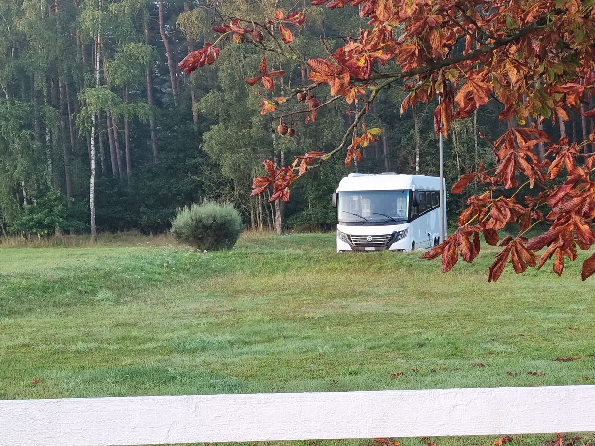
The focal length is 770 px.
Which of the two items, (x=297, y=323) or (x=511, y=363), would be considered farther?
(x=297, y=323)

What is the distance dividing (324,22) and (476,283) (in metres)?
21.2

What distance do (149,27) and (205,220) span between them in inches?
847

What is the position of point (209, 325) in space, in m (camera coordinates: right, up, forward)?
(-1.15, -1.36, 10.34)

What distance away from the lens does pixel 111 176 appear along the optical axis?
3822 cm

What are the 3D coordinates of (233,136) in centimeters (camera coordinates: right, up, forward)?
(-259, 355, 3189)

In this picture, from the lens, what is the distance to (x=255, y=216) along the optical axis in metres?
33.5

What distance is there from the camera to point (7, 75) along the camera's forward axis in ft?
107

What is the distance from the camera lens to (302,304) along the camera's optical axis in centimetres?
1242

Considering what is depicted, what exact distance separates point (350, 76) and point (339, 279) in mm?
13509

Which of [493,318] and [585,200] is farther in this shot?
[493,318]

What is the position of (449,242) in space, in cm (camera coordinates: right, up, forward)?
(49, -6, 244)

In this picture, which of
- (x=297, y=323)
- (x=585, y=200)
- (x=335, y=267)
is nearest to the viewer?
(x=585, y=200)

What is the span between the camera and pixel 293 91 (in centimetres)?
288

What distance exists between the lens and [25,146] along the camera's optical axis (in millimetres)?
32316

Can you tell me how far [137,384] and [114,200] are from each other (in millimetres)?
30854

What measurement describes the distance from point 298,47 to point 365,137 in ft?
88.1

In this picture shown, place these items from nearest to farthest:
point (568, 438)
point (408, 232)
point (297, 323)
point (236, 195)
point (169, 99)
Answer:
point (568, 438) → point (297, 323) → point (408, 232) → point (236, 195) → point (169, 99)

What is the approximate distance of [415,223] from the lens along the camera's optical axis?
2227 centimetres

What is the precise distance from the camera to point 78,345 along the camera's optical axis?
898 cm

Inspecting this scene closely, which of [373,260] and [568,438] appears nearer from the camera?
[568,438]

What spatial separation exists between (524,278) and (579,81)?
12675 millimetres

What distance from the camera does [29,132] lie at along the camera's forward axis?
3198 centimetres
